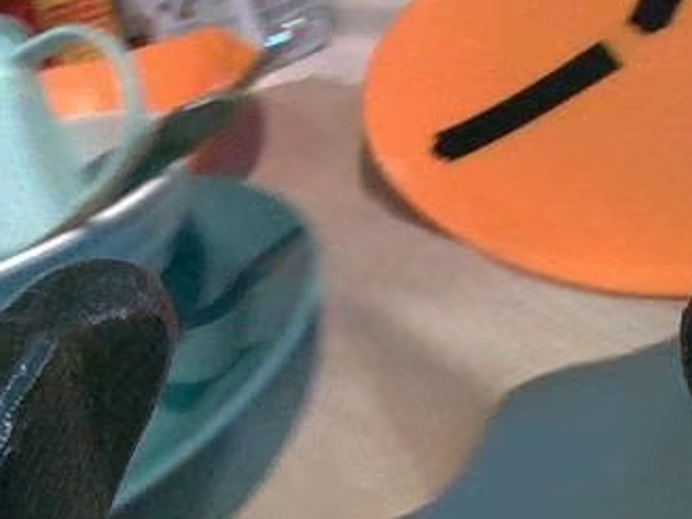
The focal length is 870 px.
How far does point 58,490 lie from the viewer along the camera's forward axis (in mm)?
75

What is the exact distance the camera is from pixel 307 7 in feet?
2.181

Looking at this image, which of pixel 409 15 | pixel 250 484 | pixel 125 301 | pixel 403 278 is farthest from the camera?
pixel 409 15

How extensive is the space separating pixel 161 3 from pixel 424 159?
0.322 meters

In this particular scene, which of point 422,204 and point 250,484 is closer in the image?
point 250,484

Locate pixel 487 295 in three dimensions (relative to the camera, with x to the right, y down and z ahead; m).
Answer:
(0.049, 0.012, 0.300)

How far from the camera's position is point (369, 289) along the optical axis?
32.0cm

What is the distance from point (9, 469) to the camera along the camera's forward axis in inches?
2.60

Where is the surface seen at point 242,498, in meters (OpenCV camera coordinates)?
(-0.029, 0.068, 0.251)

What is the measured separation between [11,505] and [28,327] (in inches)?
0.63

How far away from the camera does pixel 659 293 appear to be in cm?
27.6

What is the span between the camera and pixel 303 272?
0.286 metres

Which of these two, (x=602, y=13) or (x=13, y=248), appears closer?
(x=13, y=248)

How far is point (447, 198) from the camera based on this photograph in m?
0.345

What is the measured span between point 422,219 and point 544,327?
0.302 ft

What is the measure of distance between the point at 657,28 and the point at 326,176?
0.164 m

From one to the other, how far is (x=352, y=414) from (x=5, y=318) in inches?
7.85

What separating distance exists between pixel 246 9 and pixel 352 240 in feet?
1.119

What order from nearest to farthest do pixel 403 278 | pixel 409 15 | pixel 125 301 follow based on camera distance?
1. pixel 125 301
2. pixel 403 278
3. pixel 409 15

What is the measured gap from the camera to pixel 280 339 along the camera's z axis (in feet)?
0.800

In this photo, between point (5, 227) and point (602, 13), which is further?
point (602, 13)

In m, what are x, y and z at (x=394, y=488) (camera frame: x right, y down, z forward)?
(0.014, 0.065, 0.248)

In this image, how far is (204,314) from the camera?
0.306 meters
